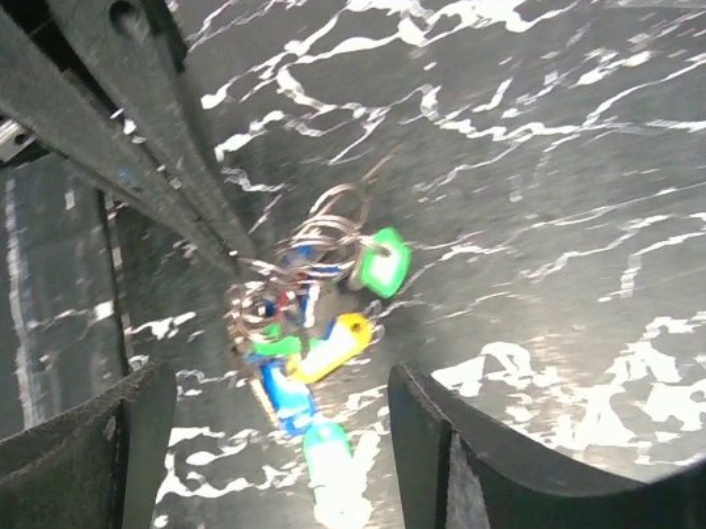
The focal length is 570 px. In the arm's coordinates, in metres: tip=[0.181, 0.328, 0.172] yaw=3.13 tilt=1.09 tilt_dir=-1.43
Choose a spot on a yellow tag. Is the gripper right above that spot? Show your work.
Yellow tag: at (351, 333)
Going straight down, the gripper lands at: (370, 395)
Gap right in the image ≈ -0.008 m
Gap up in the image ≈ 0.031 m
Image right, in the arm's axes = (cos(yaw), sin(yaw)) = (cos(3.13), sin(3.13)) = (-1.000, 0.012)
Image up, in the arm's axes = (-sin(yaw), cos(yaw)) = (-0.012, -1.000)
Move = gap right * image right + gap up * image up = -0.008 * (-1.000, 0.012) + 0.031 * (-0.012, -1.000) = (0.008, -0.031) m
Target = tip + move = (0.181, 0.328) + (0.008, -0.031) = (0.189, 0.297) m
Length of the move = sqrt(0.008^2 + (-0.031)^2) = 0.032 m
Lined up (within 0.02 m)? 0.032 >= 0.02, so no
